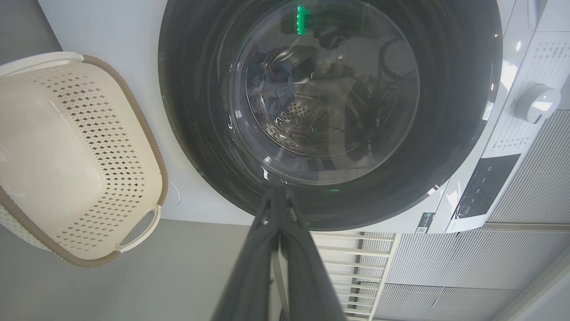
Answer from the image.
> For this image, determine the depth of the surface at (239,199). Reply in plain English.
Depth: 40.9 cm.
> The surface at (412,226) — depth? Reply in plain English.
I'd say 44.3 cm.
> The surface at (135,207) is how far from the camera? Reply in plain English.
I'd say 41.6 cm.
> Need depth of the surface at (185,22) from the camera. Reply in plain English.
It's roughly 27.2 cm from the lens.
> Find the depth of the surface at (141,112). Reply in plain English.
Maybe 39.3 cm.
> Depth reading at the surface at (177,24)? Reply in plain English.
It's 27.5 cm away.
> Camera-to-surface at (435,36) range? Reply in plain English.
Roughly 24.7 cm from the viewpoint.
> Can you measure the surface at (185,22) to the surface at (177,24)? Reply in plain English.
Somewhere around 1.2 cm.
